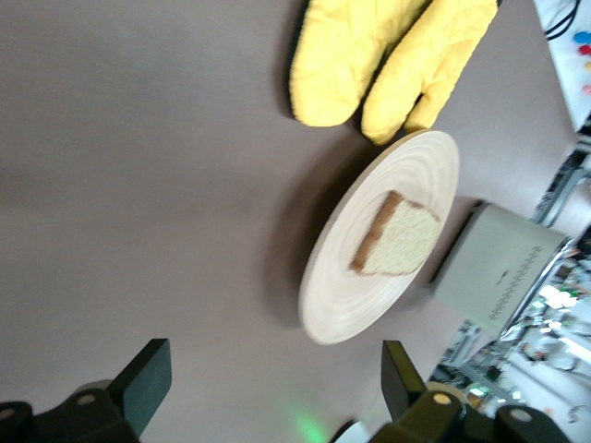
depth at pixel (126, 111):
21.2 cm.
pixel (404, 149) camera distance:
37.8 cm.
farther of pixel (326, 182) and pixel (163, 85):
Pixel (326, 182).
